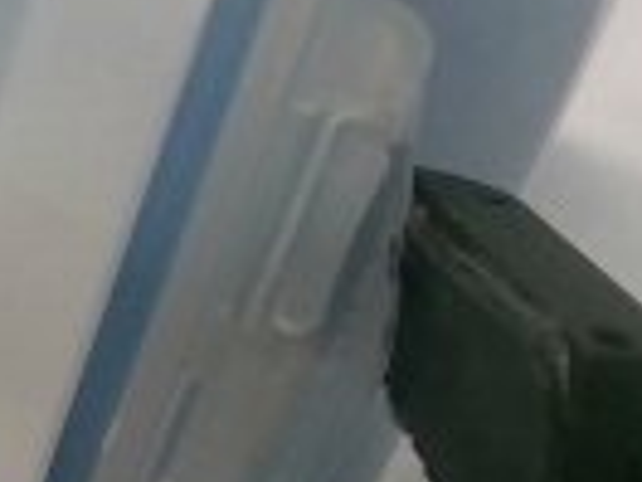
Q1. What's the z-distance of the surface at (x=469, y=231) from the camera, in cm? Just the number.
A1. 9.3

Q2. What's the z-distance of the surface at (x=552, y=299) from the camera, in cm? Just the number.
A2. 8.3

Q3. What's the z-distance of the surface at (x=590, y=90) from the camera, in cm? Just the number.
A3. 18.2

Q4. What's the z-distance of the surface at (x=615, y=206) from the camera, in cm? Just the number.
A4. 17.4

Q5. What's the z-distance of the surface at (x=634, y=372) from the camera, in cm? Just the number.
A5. 7.6

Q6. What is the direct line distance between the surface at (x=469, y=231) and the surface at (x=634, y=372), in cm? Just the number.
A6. 2.1

